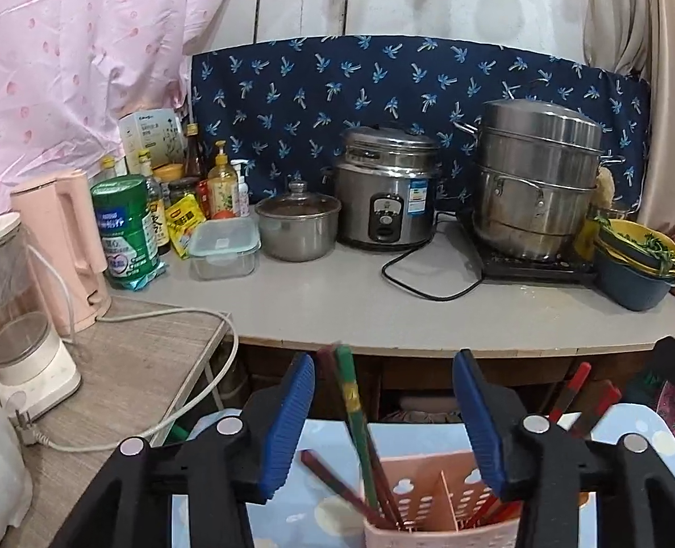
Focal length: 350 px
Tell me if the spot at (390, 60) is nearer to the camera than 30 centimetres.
no
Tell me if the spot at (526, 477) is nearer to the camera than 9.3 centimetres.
yes
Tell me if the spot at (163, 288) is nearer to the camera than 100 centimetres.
yes
